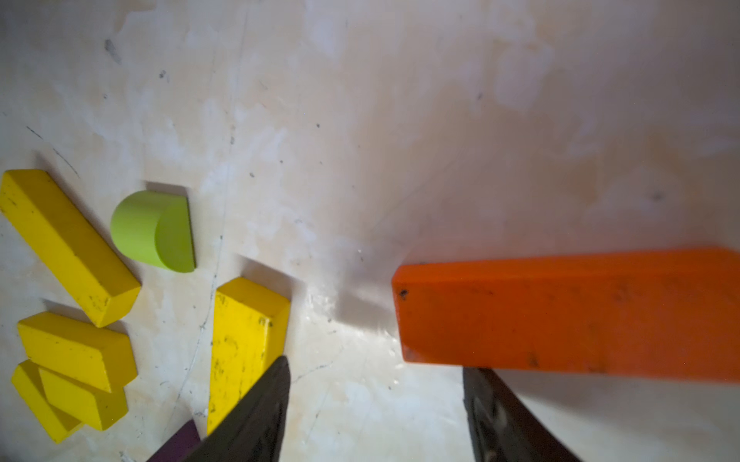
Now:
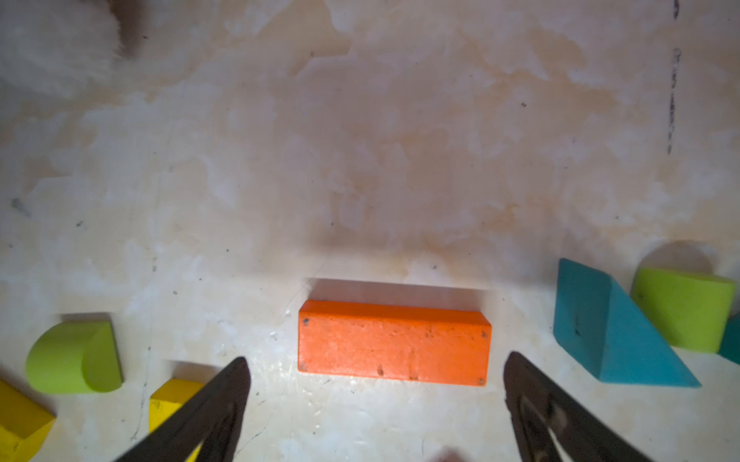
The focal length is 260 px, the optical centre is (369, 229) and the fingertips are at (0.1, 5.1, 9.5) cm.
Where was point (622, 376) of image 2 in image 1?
out of view
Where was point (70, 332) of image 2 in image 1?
[147, 200]
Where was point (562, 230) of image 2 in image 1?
out of view
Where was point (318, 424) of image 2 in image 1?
[397, 379]
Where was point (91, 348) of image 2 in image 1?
[164, 223]
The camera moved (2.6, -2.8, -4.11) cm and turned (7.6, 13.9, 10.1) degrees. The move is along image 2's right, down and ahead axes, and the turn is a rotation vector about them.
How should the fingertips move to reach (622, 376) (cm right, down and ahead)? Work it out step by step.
Match in image 1: out of view, so can't triangulate
Estimated depth ~ 10.6 cm
Right of the camera ~ 10.4 cm
Down from the camera ~ 5.7 cm
Offset = (right, down, depth) - fingertips = (10.4, 5.7, 10.6) - (0.1, 5.1, 9.5) = (10.3, 0.6, 1.1) cm
If I closed now, would that point be between the fingertips? no
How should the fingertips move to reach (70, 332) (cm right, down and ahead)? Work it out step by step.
Match in image 1: (147, 200)
Lens distortion: small
Corrected for the turn = (147, 200) rotated by (-7.6, -13.9, -10.1) degrees = (6, 289)
Parallax in x = 6 - 70 = -64 px
Pixels from centre = 6 - 369 = -363 px
Depth = (focal length * move right - pixels from centre * move ahead) / parallax = (260 * 2.6 - (-363) * (-4.11)) / (-64) = (676 - 1491.93) / (-64) = -815.93 / (-64) = 12.7 cm
Right of the camera ~ -14.7 cm
Down from the camera ~ 4.8 cm
Offset = (right, down, depth) - fingertips = (-14.7, 4.8, 12.7) - (0.1, 5.1, 9.5) = (-14.8, -0.3, 3.2) cm
If I closed now, would that point be between the fingertips? no
